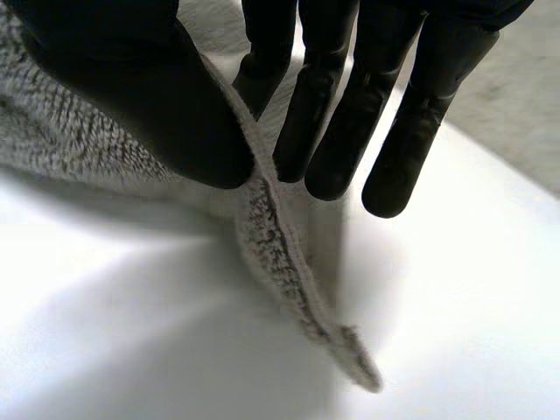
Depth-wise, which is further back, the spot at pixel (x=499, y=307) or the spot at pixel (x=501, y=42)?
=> spot at pixel (x=501, y=42)
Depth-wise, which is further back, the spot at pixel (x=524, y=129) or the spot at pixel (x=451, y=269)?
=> spot at pixel (x=524, y=129)
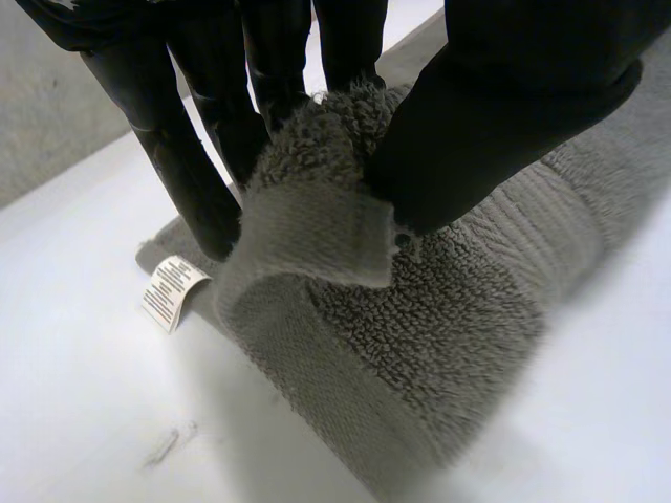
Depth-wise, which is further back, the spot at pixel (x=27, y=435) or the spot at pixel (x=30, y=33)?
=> spot at pixel (x=30, y=33)
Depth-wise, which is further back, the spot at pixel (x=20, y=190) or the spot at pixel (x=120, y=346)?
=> spot at pixel (x=20, y=190)
